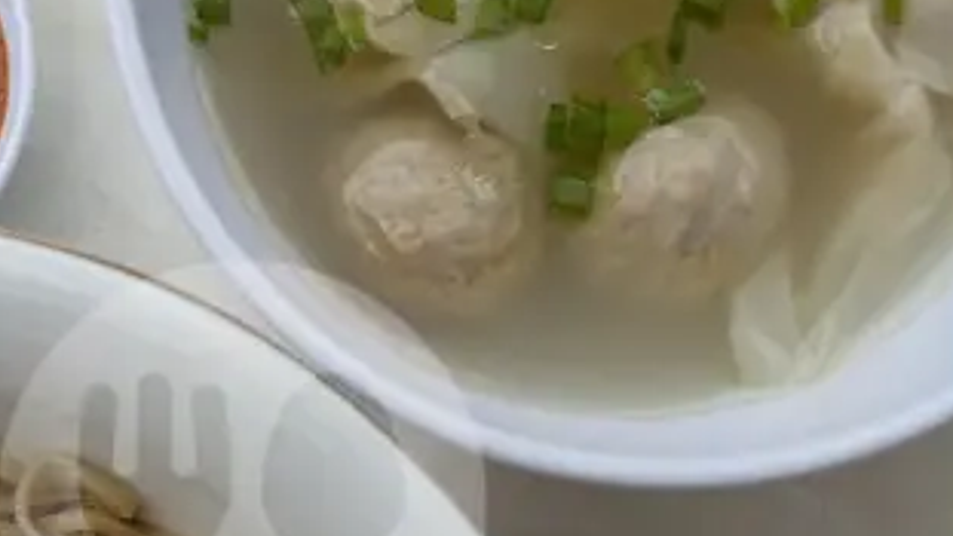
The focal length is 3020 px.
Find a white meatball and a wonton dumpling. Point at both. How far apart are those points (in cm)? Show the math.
White meatball: pixel (687, 206), depth ≈ 45.8 cm
Wonton dumpling: pixel (868, 228), depth ≈ 46.4 cm
Difference in the image plane ≈ 2.9 cm
Depth difference = 46.4 - 45.8 = 0.6 cm
Total distance = √(difference in the image plane² + depth difference²) = √(2.9² + 0.6²) = 3.0 cm
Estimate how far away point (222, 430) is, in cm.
41.8
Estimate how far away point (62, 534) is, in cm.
44.8
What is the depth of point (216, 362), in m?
0.408
